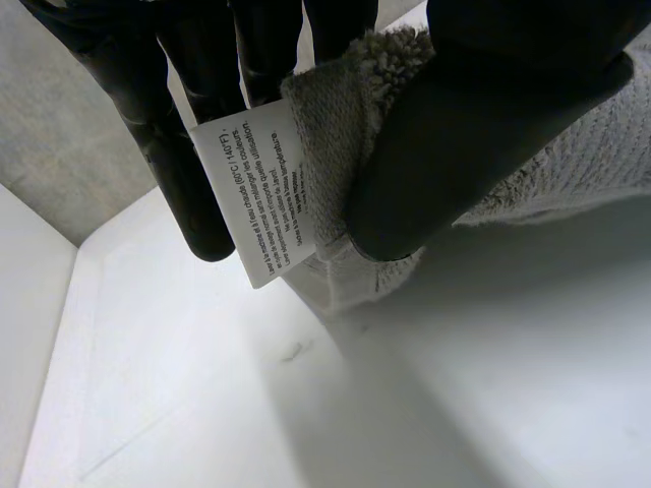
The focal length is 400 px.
Query: At what distance from the camera does the spot at pixel column 106, row 191 appear?
Result: 71.7 cm
Query: Does the spot at pixel column 334, row 425 lie farther from the camera than the spot at pixel column 34, row 423? Answer yes or no.
Result: no
Query: Is the spot at pixel column 49, row 177 more in the foreground than the spot at pixel column 525, row 259? Answer yes or no.
Result: no
Query: Please tell me the depth of the spot at pixel column 351, row 440 as seen from the camera.
Result: 21.4 cm
